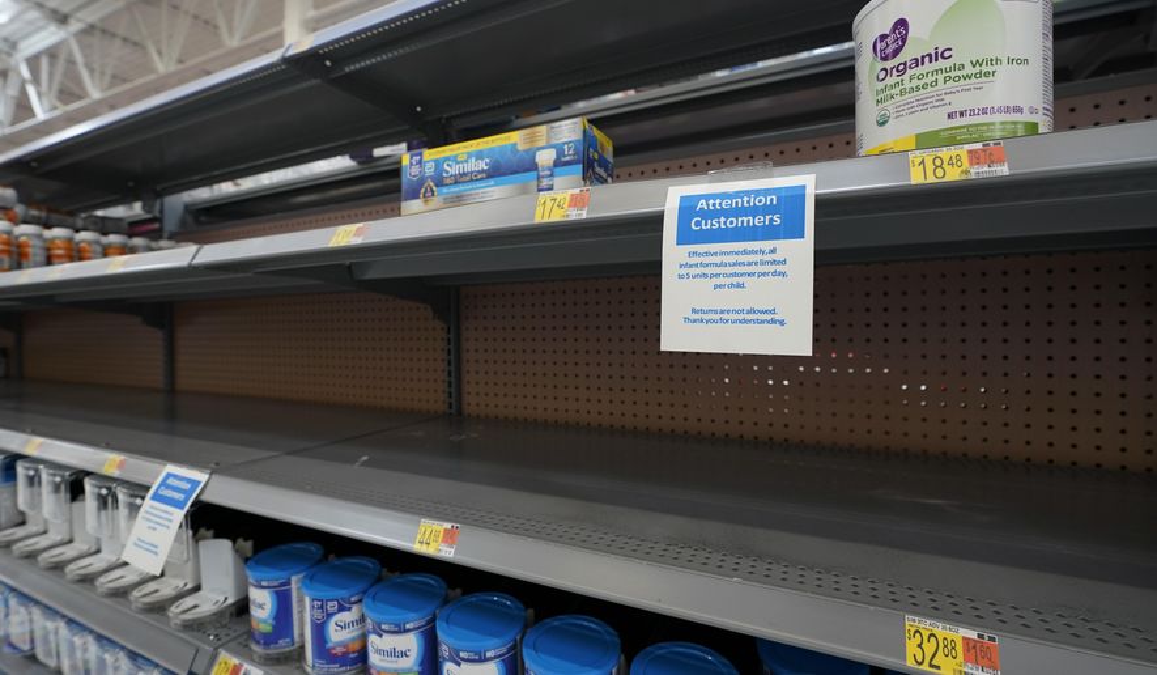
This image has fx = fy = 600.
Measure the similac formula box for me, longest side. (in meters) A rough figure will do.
0.26

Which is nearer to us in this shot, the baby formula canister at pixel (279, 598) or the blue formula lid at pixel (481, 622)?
blue formula lid

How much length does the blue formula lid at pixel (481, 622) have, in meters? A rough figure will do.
0.10

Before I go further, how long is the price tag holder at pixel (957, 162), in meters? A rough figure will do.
0.08

